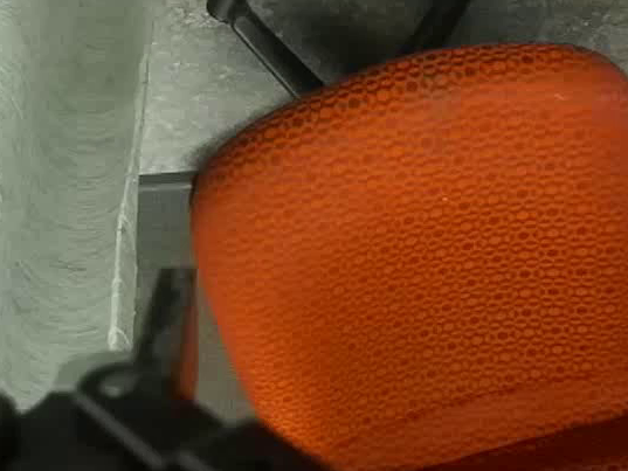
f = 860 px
What depth does the camera see point (442, 249) at, in cm?
Answer:
95.1
Point (450, 442) and point (361, 191): which is further from the camera?
Answer:
point (450, 442)
Measure the straight-line distance from point (549, 333) to point (522, 75). I need it in cm.
Answer:
31.2
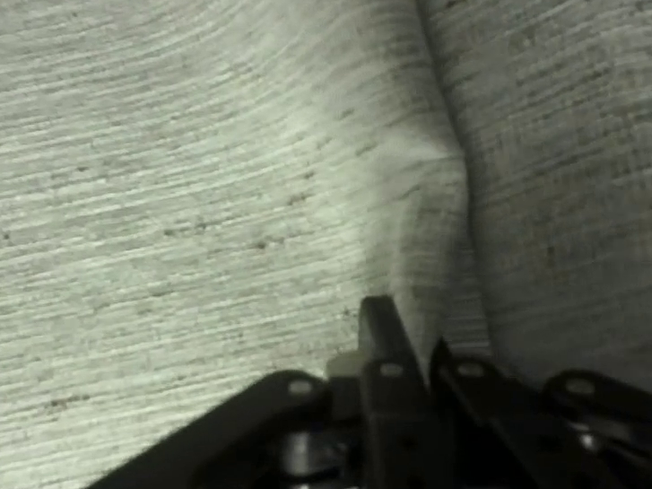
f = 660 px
What depth does the camera see point (512, 437) at, in cm?
Answer:
10.0
Point (396, 311) and point (549, 417): which is further from the camera?
Answer:
point (396, 311)
Measure the straight-line distance from point (393, 438) to point (482, 376). I need it in cm.
Answer:
3.4
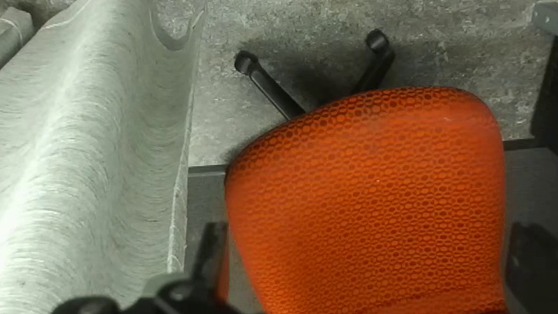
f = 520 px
What depth does the camera see point (10, 157) at, in cm?
Answer:
68.7
Point (351, 47) and point (30, 190): which is further from the camera?
Answer:
point (351, 47)
Measure the straight-line distance from point (351, 204) to point (30, 190). I need it in cm.
Answer:
60.0
